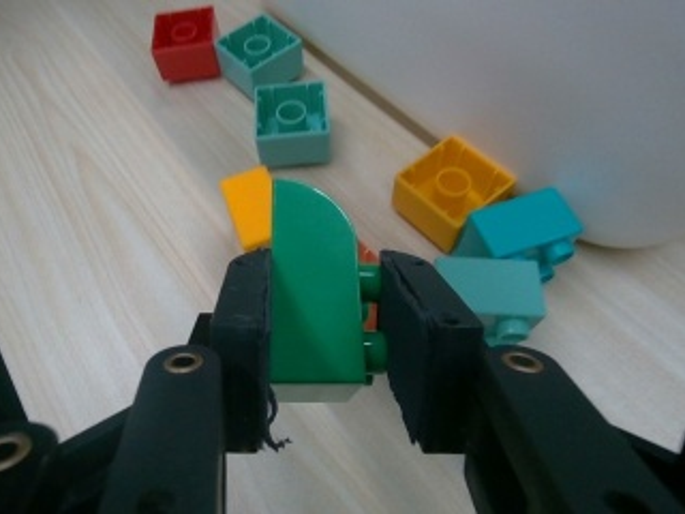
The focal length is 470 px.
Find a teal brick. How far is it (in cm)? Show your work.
Pixel: (260, 50)
Endpoints: (226, 75), (297, 36)
Size in the image = √((297 − 226)² + (75 − 36)²) = 81 px
Physical size ≈ 4.0 cm
Distance = focal length × physical size / size in the image = 470 × 4.0 / 81 = 23.2 cm
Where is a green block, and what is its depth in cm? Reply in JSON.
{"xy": [315, 313], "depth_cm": 9.7}
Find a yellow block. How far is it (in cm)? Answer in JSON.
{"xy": [247, 187], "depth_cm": 17.1}
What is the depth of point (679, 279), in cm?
17.0
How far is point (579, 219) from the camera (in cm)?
16.2
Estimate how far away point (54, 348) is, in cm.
18.2
